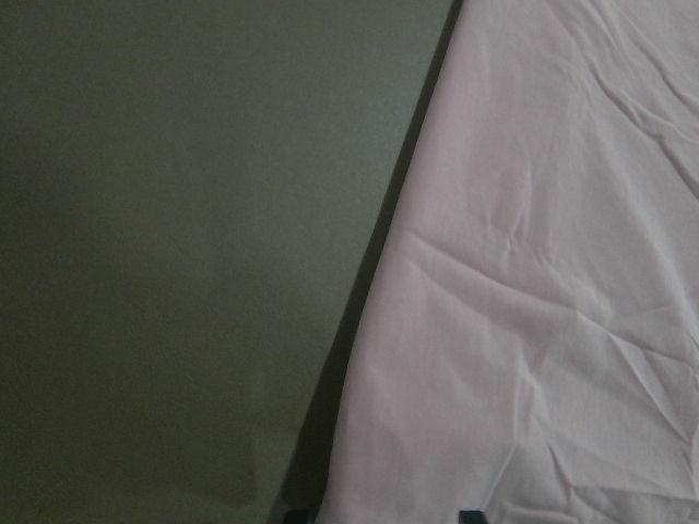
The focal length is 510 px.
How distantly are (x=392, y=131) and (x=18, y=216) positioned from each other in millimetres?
133

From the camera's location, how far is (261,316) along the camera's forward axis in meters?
0.175

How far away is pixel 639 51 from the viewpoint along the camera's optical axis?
10.75 inches

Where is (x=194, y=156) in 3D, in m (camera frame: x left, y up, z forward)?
(0.052, 0.036, 0.171)

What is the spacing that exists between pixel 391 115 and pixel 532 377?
0.125 meters

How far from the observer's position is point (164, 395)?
15.9cm

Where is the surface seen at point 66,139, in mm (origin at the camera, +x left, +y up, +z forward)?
(87, 39, 155)

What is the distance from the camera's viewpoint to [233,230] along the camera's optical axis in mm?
174

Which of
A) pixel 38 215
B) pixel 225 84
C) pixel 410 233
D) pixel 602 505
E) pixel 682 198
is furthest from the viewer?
pixel 682 198

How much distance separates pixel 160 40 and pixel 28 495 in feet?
0.477

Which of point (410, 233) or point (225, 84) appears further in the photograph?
point (410, 233)

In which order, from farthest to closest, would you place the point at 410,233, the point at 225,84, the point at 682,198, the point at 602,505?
1. the point at 682,198
2. the point at 602,505
3. the point at 410,233
4. the point at 225,84

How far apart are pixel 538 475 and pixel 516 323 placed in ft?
0.208

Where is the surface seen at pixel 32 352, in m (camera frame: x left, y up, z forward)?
(0.092, -0.025, 0.146)

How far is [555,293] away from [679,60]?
171mm

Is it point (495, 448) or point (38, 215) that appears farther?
point (495, 448)

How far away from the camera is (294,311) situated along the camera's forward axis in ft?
0.590

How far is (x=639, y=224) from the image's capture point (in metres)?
0.258

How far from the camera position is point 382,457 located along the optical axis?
7.34 inches

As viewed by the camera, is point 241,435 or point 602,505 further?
point 602,505

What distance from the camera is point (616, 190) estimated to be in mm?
253

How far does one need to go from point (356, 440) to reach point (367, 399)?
0.015 m

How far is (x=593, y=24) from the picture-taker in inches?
10.18
